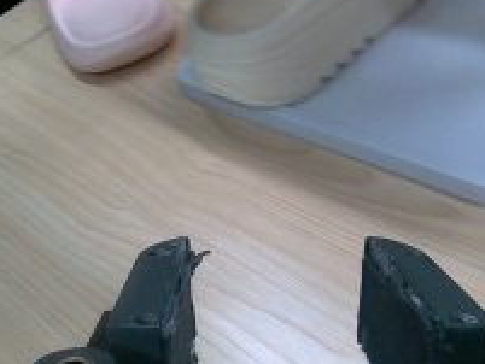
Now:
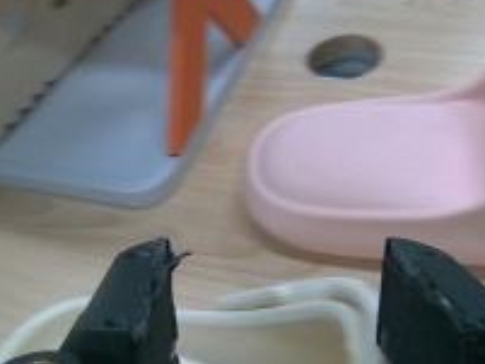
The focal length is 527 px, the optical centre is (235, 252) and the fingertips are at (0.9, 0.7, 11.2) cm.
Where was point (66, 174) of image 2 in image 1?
[398, 148]
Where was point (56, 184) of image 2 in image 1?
[386, 156]
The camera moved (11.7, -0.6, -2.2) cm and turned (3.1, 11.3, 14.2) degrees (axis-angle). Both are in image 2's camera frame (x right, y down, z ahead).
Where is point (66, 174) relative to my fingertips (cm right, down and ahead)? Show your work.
Same point in image 1: (398, 148)
Lens distortion: small
Without the rotation = (398, 148) rotated by (-3.1, -11.3, -14.2) degrees = (264, 158)
Parallax in x = 264 - 66 = 198 px
Pixels from centre = 264 - 235 = 29 px
Depth = (focal length * move right - pixels from centre * move ahead) / parallax = (527 * 11.7 - 29 * (-2.2)) / 198 = (6165.9 - (-63.8)) / 198 = 6229.7 / 198 = 31.5 cm
Right of the camera = (x - centre x) * depth / focal length = (66 - 235) * 31.5 / 527 = -10.1 cm
Down from the camera = (y - centre y) * depth / focal length = (174 - 252) * 31.5 / 527 = -4.7 cm
Offset = (right, down, depth) - fingertips = (-10.1, -4.7, 31.5) - (0.9, 0.7, 11.2) = (-11.0, -5.4, 20.3) cm
Between the fingers? no
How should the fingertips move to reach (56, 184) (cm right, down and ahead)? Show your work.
Same point in image 1: (386, 156)
Lens distortion: small
Without the rotation = (386, 156) rotated by (-3.1, -11.3, -14.2) degrees = (255, 167)
Parallax in x = 255 - 56 = 199 px
Pixels from centre = 255 - 235 = 20 px
Depth = (focal length * move right - pixels from centre * move ahead) / parallax = (527 * 11.7 - 20 * (-2.2)) / 199 = (6165.9 - (-44)) / 199 = 6209.9 / 199 = 31.2 cm
Right of the camera = (x - centre x) * depth / focal length = (56 - 235) * 31.2 / 527 = -10.6 cm
Down from the camera = (y - centre y) * depth / focal length = (184 - 252) * 31.2 / 527 = -4.0 cm
Offset = (right, down, depth) - fingertips = (-10.6, -4.0, 31.2) - (0.9, 0.7, 11.2) = (-11.5, -4.7, 20.0) cm
Between the fingers? no
